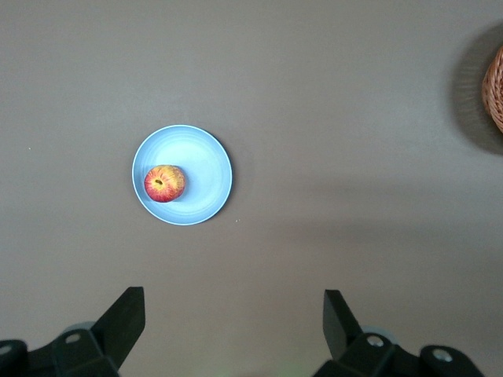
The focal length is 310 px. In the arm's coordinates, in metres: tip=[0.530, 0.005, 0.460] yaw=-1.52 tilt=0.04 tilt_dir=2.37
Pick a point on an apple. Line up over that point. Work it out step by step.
Apple: pixel (165, 180)
Spot straight below the gripper: (255, 196)
Error right in the picture ≈ -0.165 m
Error up in the picture ≈ 0.040 m
Picture right, in the arm's axes = (cos(yaw), sin(yaw)) = (cos(-1.52), sin(-1.52)) = (0.051, -0.999)
Picture up, in the arm's axes = (-sin(yaw), cos(yaw)) = (0.999, 0.051)
Move = error right · picture right + error up · picture up = -0.165 · (0.051, -0.999) + 0.040 · (0.999, 0.051) = (0.032, 0.167) m
Goal = tip + move = (0.530, 0.005) + (0.032, 0.167) = (0.562, 0.172) m
Distance to move = √(0.032² + 0.167²) = 0.170 m
Lined up before the move (within 0.02 m)? 0.170 ≥ 0.02, so no
